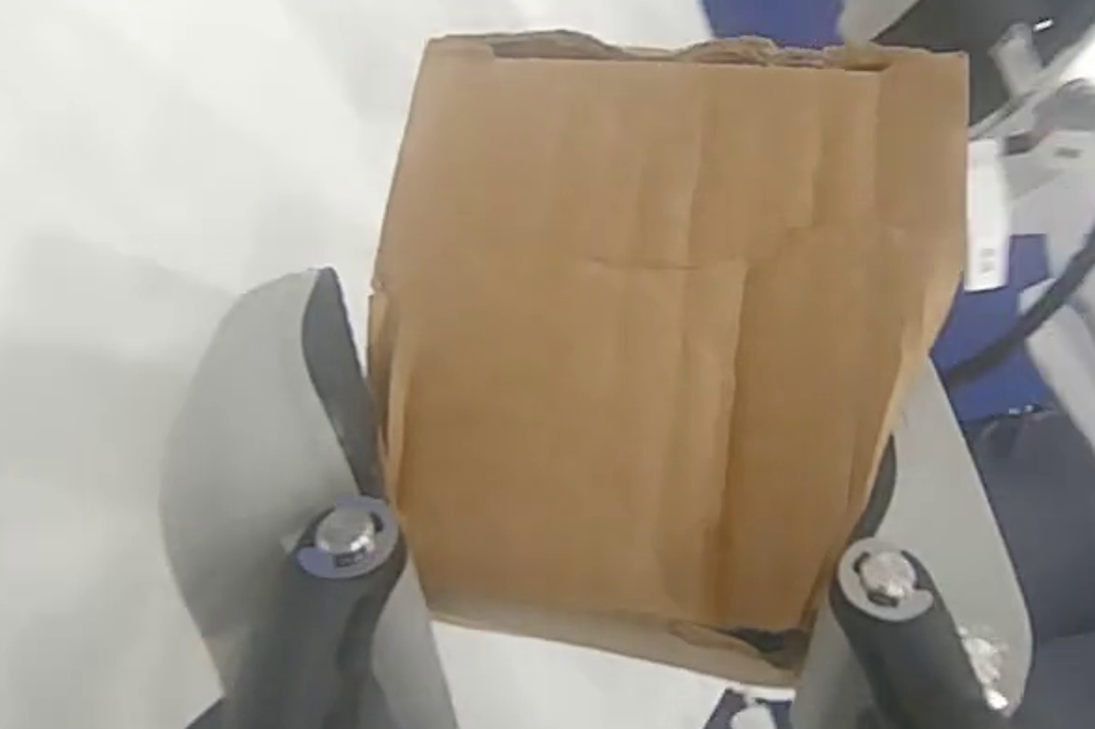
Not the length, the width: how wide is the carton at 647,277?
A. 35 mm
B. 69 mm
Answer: B
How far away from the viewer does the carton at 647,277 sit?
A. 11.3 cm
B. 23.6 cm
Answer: A
